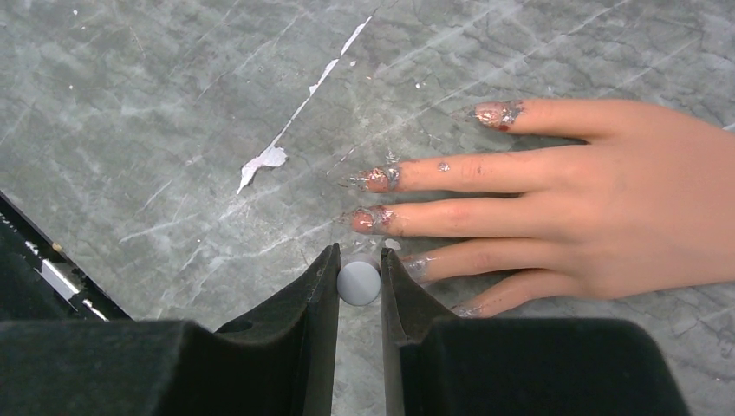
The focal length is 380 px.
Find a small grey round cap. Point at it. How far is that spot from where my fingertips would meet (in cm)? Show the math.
Where the fingertips would meet: pixel (359, 253), depth: about 14.9 cm
Small grey round cap: pixel (358, 277), depth: about 13.9 cm
Forward = object depth - fingertip depth = 13.9 - 14.9 = -1.0 cm
Right of the fingertips: about 0.0 cm
Down from the fingertips: about 0.8 cm
Distance = sqrt(forward^2 + right^2 + down^2) = sqrt((-1.0)^2 + 0.0^2 + 0.8^2) = 1.3 cm
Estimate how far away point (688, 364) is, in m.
0.17
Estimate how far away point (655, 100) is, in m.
0.17
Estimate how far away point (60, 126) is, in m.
0.23
